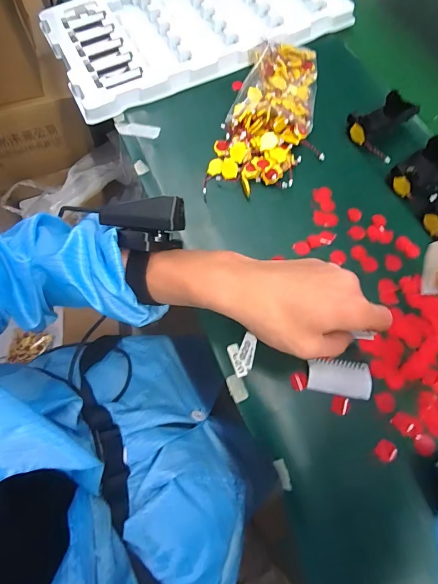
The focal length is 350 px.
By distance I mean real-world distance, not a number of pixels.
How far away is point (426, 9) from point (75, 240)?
2.384ft

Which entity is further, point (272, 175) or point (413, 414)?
point (272, 175)

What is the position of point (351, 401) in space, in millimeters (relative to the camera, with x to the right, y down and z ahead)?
(121, 98, 338)

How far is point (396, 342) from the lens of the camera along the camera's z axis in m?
0.35

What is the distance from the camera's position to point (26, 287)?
0.32 meters

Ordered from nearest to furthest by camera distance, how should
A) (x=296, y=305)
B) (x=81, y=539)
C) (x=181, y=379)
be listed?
(x=296, y=305) < (x=81, y=539) < (x=181, y=379)

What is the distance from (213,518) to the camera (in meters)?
0.42

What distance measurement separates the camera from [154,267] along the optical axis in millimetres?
285

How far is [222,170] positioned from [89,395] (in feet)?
1.07

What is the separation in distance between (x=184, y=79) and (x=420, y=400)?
0.47 meters

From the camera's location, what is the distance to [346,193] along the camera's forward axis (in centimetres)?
41.0

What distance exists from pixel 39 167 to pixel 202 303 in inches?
32.31

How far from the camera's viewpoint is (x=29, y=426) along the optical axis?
0.25 m

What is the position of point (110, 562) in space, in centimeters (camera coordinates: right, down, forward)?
(-9.4, 22.9, 31.7)

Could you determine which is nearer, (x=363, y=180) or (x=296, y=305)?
(x=296, y=305)

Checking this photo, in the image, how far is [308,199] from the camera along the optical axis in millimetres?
404

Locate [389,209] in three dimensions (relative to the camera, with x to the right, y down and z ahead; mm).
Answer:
(196, -98, 403)

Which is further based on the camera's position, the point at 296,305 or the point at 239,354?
the point at 239,354

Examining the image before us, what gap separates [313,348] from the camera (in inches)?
10.73

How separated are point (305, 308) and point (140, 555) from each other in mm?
327

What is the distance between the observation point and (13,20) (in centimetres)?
76.3

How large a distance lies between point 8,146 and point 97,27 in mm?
446

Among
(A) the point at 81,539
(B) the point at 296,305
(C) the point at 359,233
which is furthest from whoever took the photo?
(C) the point at 359,233
